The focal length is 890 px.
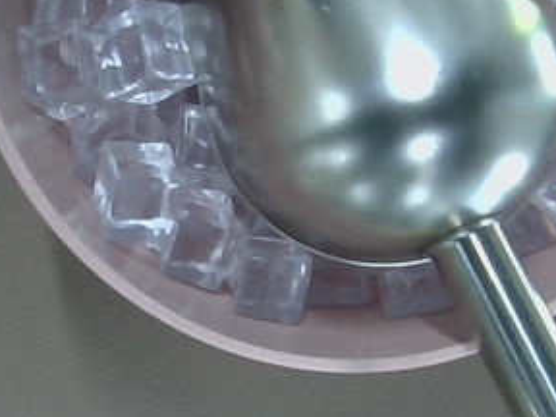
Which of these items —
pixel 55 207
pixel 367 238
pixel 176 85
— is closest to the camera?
pixel 55 207

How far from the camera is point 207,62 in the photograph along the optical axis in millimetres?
249

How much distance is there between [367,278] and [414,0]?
0.271ft

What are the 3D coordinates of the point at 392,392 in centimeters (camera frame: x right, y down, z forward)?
(4.2, 6.8, 33.2)

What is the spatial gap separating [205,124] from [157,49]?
2.5 cm

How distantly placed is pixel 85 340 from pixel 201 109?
103 millimetres

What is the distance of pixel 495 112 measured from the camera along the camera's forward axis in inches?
8.83

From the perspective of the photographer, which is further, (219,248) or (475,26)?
(219,248)

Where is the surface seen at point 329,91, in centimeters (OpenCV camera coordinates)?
(1.2, -2.9, 22.8)

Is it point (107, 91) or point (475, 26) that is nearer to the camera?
point (475, 26)

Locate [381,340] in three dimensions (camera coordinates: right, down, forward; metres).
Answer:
(0.028, 0.036, 0.244)

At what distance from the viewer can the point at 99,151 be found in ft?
0.834

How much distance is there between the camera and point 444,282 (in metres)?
0.230

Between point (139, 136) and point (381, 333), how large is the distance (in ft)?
0.288

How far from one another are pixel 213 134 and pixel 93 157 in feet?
0.116

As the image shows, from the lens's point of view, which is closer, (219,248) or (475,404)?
(219,248)

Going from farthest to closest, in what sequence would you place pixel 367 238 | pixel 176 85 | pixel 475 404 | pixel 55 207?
pixel 475 404 > pixel 176 85 > pixel 367 238 > pixel 55 207

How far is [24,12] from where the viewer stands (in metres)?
0.250

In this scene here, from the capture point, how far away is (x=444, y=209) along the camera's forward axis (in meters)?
0.227

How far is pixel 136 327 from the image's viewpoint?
0.313 metres

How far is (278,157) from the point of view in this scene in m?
0.232

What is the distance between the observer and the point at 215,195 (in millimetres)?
257

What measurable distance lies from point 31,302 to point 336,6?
5.93 inches
